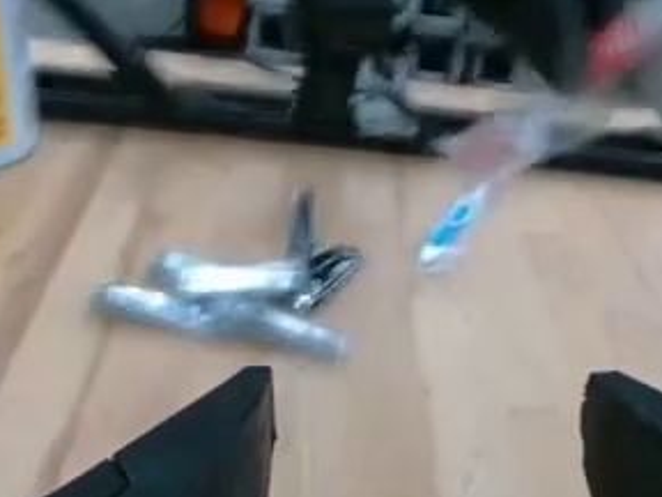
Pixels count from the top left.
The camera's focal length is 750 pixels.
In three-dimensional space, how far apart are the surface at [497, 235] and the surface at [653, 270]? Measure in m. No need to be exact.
0.12
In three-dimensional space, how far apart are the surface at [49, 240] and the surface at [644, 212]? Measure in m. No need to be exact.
0.48
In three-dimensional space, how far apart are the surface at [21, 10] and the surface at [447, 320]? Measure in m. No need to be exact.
0.37
